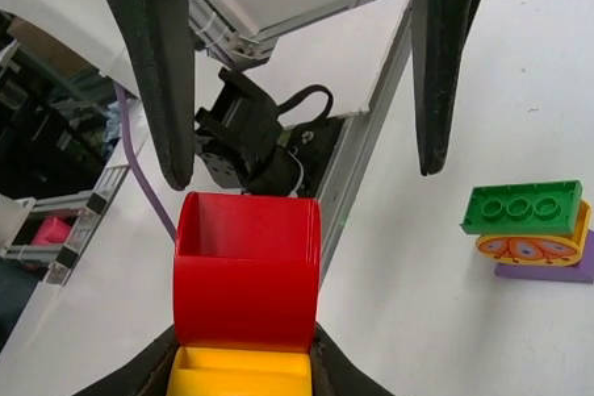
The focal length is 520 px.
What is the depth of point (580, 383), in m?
0.308
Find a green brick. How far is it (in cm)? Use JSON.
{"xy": [530, 208], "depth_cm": 30.9}
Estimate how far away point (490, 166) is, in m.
0.427
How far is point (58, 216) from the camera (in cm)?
100.8
